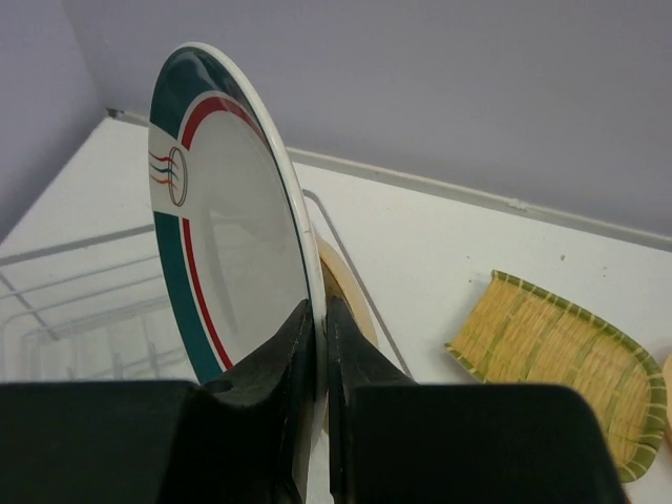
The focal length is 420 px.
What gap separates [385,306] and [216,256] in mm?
263

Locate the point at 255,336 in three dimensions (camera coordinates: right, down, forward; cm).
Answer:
(-4.7, 4.7, 23.7)

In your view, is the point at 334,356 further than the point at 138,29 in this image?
No

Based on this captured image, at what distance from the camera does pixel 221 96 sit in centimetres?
18.2

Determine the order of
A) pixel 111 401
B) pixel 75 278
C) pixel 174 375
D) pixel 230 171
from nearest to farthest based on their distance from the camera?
pixel 111 401
pixel 230 171
pixel 174 375
pixel 75 278

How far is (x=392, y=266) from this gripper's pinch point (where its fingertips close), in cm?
36.4

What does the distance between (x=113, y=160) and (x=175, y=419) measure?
0.592 meters

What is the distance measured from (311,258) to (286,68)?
1.462ft

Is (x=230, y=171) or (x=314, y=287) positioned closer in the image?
(x=314, y=287)

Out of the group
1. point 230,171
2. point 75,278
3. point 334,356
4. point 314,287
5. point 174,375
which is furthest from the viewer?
point 75,278

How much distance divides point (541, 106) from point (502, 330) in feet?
0.863

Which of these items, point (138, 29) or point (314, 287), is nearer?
point (314, 287)

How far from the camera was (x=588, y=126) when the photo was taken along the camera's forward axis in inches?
19.22

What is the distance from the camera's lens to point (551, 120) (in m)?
0.491

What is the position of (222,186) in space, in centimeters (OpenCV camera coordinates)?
(-6.2, -3.7, 22.3)

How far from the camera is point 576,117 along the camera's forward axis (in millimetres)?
481

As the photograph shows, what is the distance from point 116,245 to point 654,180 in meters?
0.671

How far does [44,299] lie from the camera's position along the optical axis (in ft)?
1.382

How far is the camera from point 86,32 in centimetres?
51.0

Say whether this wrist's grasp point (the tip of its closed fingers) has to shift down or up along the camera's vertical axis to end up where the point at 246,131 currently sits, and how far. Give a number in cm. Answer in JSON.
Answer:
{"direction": "up", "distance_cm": 7.3}

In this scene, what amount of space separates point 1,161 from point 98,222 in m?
0.117

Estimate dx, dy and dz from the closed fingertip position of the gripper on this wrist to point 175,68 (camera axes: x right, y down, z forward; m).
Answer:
(-0.071, -0.106, 0.044)

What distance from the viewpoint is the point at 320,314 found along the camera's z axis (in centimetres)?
12.3

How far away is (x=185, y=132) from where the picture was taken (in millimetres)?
220

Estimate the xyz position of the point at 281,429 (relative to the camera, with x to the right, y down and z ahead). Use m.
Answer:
(-0.010, 0.033, 0.077)

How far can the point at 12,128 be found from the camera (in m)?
0.460

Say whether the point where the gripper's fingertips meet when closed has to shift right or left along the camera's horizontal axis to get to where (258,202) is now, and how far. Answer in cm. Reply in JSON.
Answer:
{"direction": "left", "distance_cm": 3.3}
